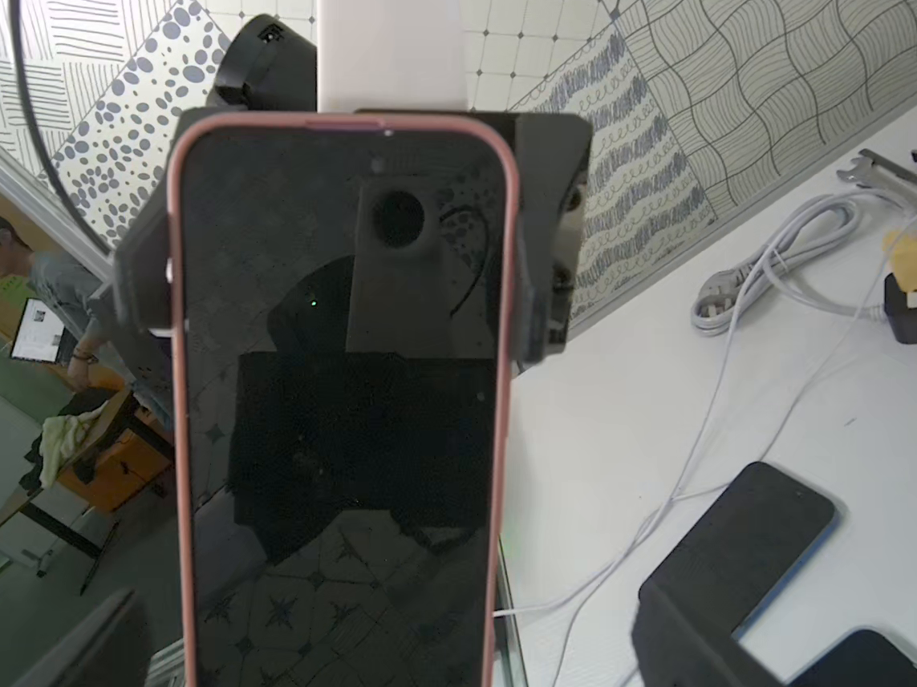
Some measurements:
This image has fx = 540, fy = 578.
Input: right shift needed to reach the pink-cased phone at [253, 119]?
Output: no
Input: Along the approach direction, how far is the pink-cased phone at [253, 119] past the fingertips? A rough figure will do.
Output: Looks like 5 cm.
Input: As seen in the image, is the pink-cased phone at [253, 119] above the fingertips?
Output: Yes.
